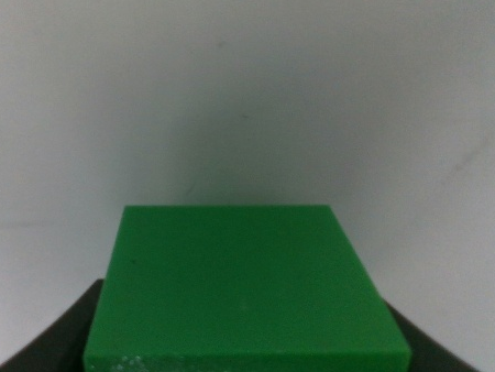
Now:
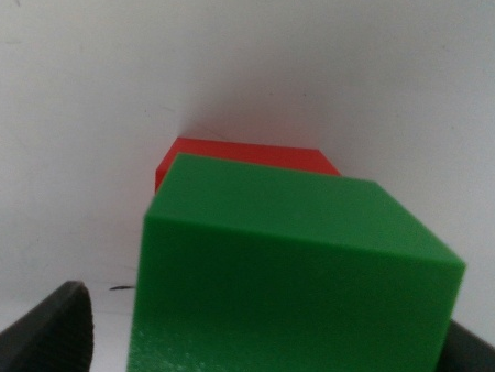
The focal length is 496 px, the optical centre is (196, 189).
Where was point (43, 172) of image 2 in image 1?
out of view
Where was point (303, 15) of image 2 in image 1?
out of view
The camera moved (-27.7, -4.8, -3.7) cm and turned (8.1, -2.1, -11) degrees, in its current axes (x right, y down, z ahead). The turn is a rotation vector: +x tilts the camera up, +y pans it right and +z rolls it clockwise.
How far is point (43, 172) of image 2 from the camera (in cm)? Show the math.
Same point in image 1: out of view, so can't triangulate
Estimated depth ≈ 17.1 cm
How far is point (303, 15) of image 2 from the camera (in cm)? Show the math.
Same point in image 1: out of view, so can't triangulate
Estimated depth ≈ 15.4 cm
